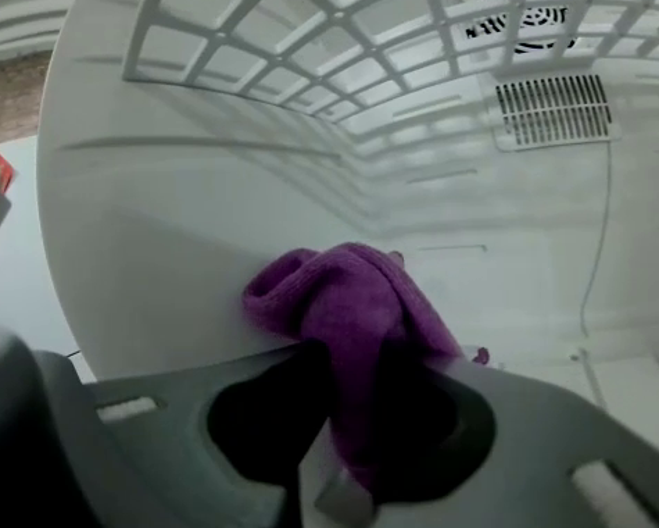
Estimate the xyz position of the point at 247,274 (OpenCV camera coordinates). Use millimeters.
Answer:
(-41, 6, 102)

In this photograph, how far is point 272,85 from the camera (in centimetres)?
8.9

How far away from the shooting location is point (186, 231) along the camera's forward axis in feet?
0.261

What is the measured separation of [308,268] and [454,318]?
0.473 ft

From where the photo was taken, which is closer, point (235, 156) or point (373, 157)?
point (235, 156)

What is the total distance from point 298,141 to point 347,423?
17.0 centimetres

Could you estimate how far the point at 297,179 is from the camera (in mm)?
126

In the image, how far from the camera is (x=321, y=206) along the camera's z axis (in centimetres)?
14.3

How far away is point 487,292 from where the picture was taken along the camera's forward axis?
5.55 inches

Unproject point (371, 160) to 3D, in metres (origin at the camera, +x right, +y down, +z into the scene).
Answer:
(0.035, -0.090, 0.167)

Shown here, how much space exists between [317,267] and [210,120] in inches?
3.46

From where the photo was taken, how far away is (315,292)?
0.099 m

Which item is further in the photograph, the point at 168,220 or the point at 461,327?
the point at 461,327

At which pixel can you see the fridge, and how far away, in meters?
(182, 239), 0.078 meters

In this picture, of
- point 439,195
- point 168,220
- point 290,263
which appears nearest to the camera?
point 168,220

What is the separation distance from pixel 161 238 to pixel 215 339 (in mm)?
49

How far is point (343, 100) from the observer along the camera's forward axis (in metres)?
0.117

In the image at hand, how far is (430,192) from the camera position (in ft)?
0.482
